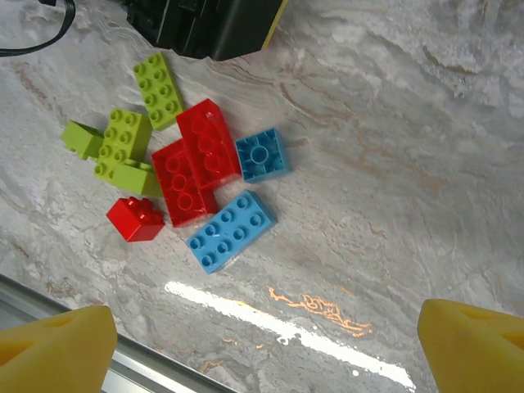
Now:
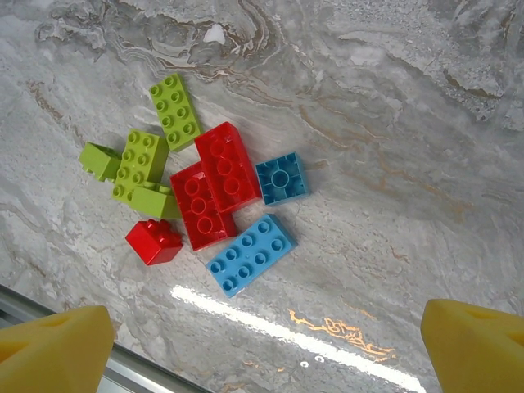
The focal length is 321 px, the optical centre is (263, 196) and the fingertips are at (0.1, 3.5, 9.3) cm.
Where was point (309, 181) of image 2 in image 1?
[289, 158]
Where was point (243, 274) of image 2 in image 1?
[222, 250]
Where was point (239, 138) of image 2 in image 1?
[220, 115]
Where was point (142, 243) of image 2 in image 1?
[123, 220]
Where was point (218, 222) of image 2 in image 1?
[198, 198]
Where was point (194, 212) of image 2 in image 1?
[175, 189]
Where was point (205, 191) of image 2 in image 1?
[185, 168]
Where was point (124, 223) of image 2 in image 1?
[107, 202]
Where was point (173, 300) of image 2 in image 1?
[155, 278]
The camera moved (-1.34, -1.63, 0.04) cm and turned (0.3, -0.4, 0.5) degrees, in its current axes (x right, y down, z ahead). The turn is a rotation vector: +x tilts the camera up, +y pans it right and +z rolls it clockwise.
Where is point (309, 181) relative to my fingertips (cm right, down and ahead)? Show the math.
In image 1: (289, 158)
Lens distortion: small
Corrected for the turn = (289, 158) rotated by (-0.3, 0.4, -0.5) degrees = (291, 159)
Disparity in y = 159 - 181 = -22 px
Pixels from centre = 159 - 196 = -37 px
Depth = (focal length · move down - pixels from centre · move ahead) / disparity = (321 · (-1.63) - (-37) · 0.04) / (-22) = (-523.23 - (-1.48)) / (-22) = -521.75 / (-22) = 23.7 cm
Right of the camera = (x - centre x) · depth / focal length = (309 - 263) · 23.7 / 321 = 3.4 cm
Down from the camera = (y - centre y) · depth / focal length = (181 - 196) · 23.7 / 321 = -1.1 cm
Offset = (right, down, depth) - fingertips = (3.4, -1.1, 23.7) - (0.1, 3.5, 9.3) = (3.3, -4.6, 14.4) cm
Between the fingers? no
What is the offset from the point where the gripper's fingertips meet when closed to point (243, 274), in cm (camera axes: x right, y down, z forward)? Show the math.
In image 1: (222, 250)
Lens distortion: small
Corrected for the turn = (222, 250) rotated by (-0.3, 0.4, -0.5) degrees = (225, 252)
Disparity in y = 252 - 274 = -22 px
Pixels from centre = 252 - 196 = 56 px
Depth = (focal length · move down - pixels from centre · move ahead) / disparity = (321 · (-1.63) - 56 · 0.04) / (-22) = (-523.23 - 2.24) / (-22) = -525.47 / (-22) = 23.9 cm
Right of the camera = (x - centre x) · depth / focal length = (243 - 263) · 23.9 / 321 = -1.5 cm
Down from the camera = (y - centre y) · depth / focal length = (274 - 196) · 23.9 / 321 = 5.8 cm
Offset = (right, down, depth) - fingertips = (-1.5, 5.8, 23.9) - (0.1, 3.5, 9.3) = (-1.6, 2.3, 14.6) cm
Between the fingers? no
